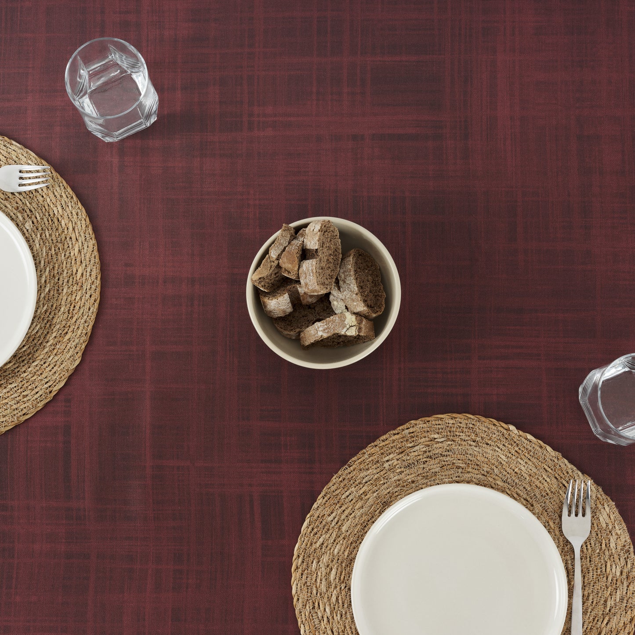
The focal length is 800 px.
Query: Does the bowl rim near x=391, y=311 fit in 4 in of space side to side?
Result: No.
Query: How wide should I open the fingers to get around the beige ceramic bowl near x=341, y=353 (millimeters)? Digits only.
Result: 152
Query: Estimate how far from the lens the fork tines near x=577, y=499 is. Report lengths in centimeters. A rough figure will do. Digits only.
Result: 83
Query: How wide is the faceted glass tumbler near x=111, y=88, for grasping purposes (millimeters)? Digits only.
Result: 86
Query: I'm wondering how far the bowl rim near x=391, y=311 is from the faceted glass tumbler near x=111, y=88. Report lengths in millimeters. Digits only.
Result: 395
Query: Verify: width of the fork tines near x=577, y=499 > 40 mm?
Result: No.
